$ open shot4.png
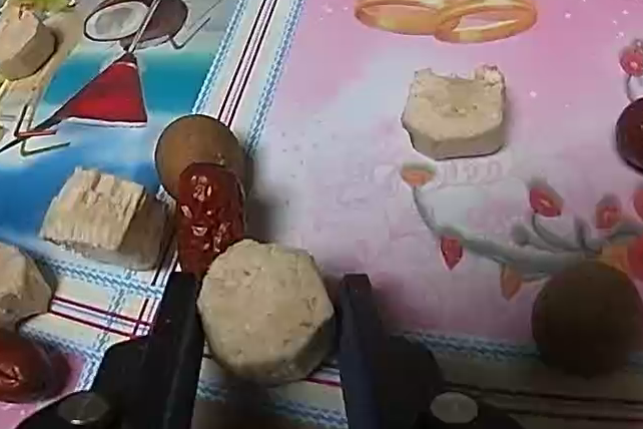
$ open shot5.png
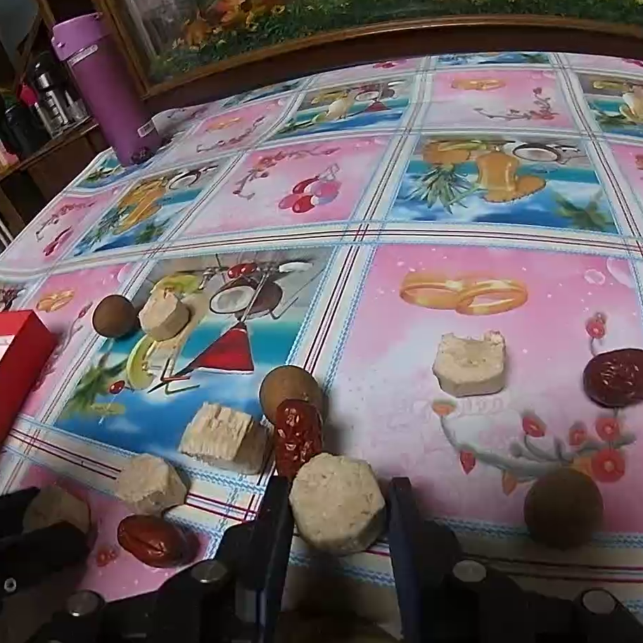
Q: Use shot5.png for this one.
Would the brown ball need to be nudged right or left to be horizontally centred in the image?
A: left
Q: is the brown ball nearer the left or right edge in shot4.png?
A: right
